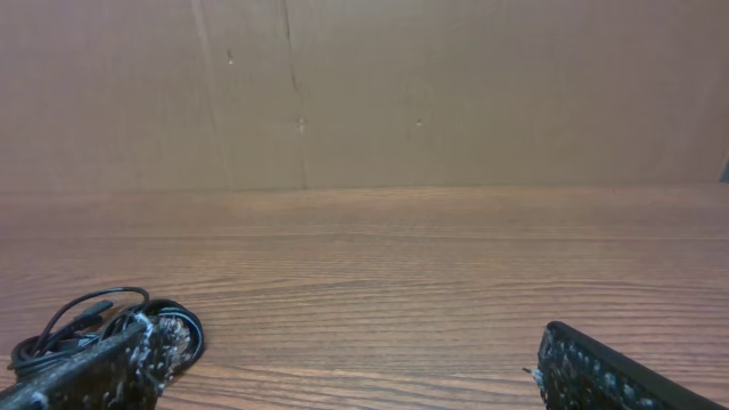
(1) what's the real distance the spot at (699, 145) to the spot at (82, 42)
A rough figure will do.
Solution: 978 mm.
(2) Need depth of the spot at (586, 303) from the camera. A rough figure will do.
Solution: 356 mm.
(3) Is it the case that the spot at (543, 361) lies farther from the camera than the spot at (518, 302)?
Solution: No.
(4) Please tell me the depth of the spot at (654, 185) as seen from the camera. A rough figure will do.
Solution: 582 mm.
